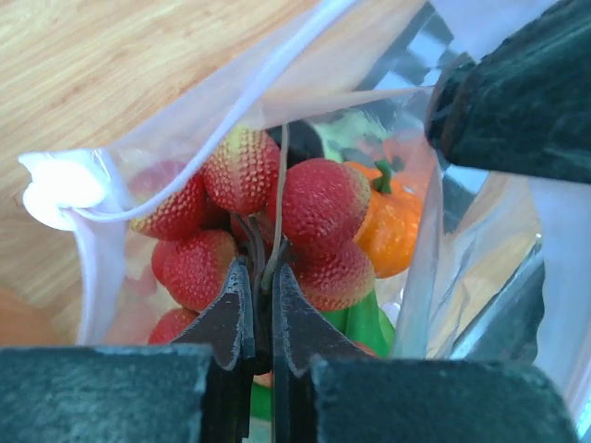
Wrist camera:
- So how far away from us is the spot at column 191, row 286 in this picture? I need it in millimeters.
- ~155 millimeters
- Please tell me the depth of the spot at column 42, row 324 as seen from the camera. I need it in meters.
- ~0.297 meters
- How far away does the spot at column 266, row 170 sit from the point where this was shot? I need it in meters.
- ~0.146 meters
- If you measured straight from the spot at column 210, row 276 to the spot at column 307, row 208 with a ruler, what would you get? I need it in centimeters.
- ~4.7 centimeters
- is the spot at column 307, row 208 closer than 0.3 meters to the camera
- yes
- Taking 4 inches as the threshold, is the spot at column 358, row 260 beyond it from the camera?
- yes
